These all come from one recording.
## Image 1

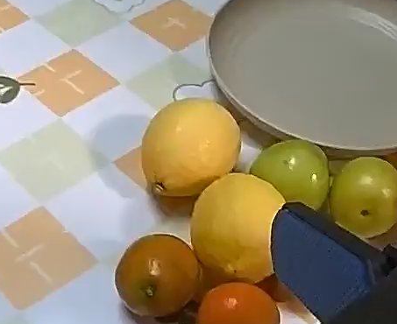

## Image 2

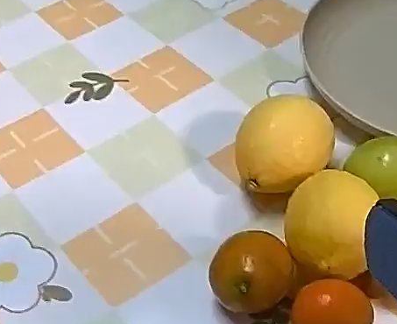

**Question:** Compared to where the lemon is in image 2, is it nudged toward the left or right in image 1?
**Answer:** left

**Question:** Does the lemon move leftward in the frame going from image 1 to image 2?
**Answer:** no

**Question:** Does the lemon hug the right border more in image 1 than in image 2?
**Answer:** no

